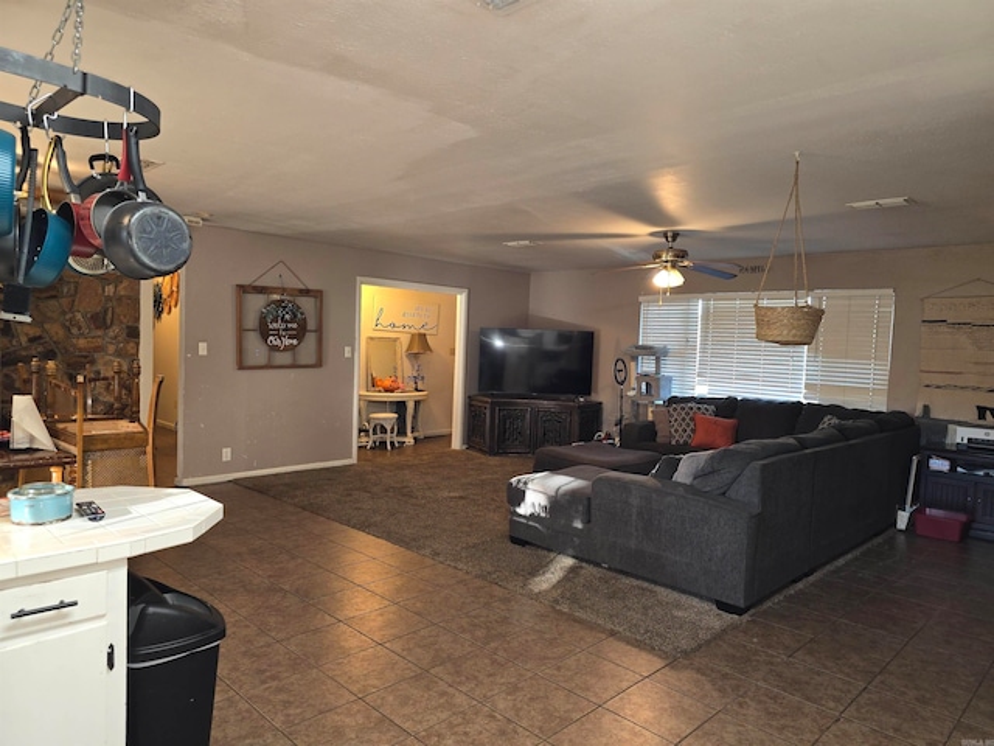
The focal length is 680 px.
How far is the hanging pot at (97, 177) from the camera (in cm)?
187.9
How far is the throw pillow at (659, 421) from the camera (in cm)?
687.9
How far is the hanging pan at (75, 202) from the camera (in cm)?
179.0
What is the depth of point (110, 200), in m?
1.75
